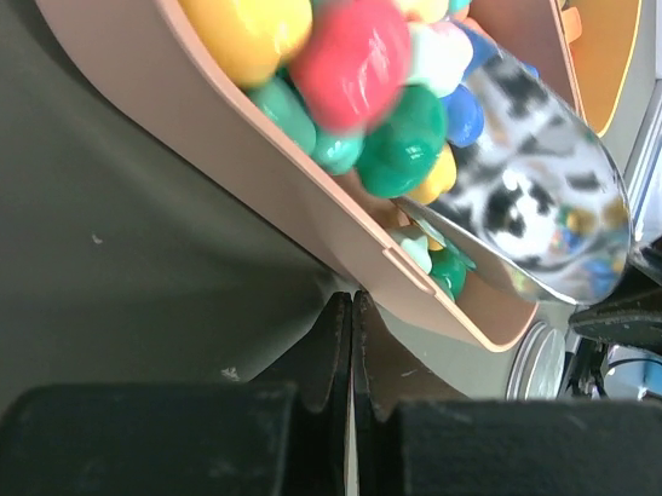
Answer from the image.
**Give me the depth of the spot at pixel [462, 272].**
162 millimetres

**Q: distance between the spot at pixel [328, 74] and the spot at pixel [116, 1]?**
37 millimetres

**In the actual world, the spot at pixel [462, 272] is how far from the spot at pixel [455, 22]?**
80 millimetres

